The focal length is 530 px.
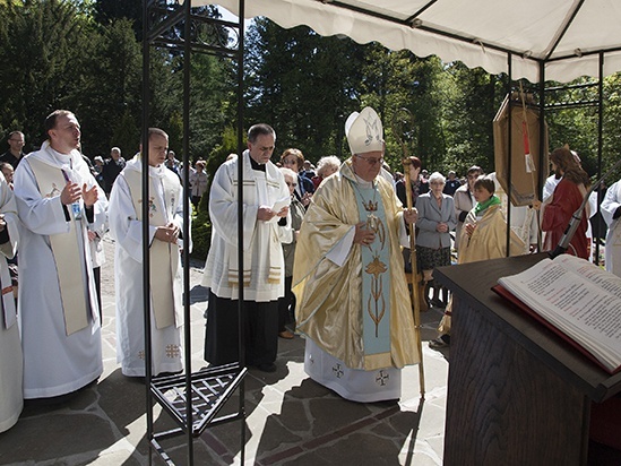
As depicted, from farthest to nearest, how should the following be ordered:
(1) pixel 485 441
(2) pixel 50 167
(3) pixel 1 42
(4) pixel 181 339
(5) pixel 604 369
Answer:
(3) pixel 1 42 > (4) pixel 181 339 > (2) pixel 50 167 > (1) pixel 485 441 > (5) pixel 604 369

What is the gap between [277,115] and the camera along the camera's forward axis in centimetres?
3169

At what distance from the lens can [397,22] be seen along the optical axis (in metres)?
3.88

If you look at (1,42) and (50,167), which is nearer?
(50,167)

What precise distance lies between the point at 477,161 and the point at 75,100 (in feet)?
65.3

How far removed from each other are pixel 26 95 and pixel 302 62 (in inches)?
590

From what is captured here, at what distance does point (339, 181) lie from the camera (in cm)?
415

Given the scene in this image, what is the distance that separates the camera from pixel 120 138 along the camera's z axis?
24321 mm

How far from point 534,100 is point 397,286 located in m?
2.30

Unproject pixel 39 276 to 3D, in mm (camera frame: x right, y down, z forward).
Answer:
(-1919, 308, 3727)

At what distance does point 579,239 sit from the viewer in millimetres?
5630

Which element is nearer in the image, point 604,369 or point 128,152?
point 604,369

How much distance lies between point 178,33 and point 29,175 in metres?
1.73

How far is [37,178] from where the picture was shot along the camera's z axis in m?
3.81

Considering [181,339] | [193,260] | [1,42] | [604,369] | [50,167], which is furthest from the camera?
[1,42]

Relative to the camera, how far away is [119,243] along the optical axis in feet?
13.9

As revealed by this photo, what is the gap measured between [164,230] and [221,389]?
72.5 inches

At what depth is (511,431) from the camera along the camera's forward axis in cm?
169

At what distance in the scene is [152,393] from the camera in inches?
103

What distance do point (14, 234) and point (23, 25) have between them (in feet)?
84.6

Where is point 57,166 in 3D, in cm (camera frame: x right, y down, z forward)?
(-186, -49, 388)

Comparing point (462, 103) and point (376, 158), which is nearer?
point (376, 158)

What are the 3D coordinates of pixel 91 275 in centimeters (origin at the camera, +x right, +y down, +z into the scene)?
(-169, 33, 406)
